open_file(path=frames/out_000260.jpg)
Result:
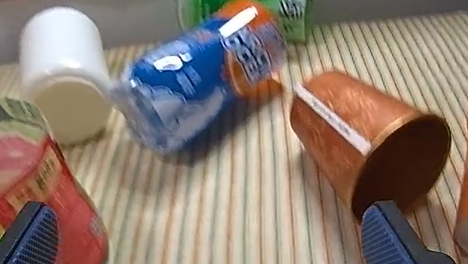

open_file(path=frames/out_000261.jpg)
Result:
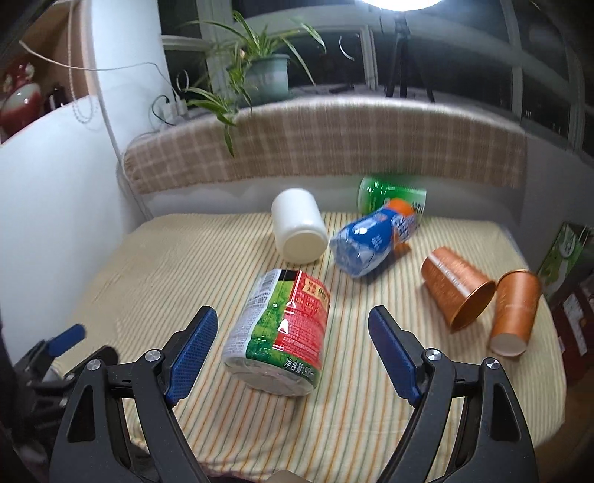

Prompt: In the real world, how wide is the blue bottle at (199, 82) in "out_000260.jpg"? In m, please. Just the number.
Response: 0.061

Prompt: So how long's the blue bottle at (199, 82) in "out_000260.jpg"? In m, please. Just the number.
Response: 0.127

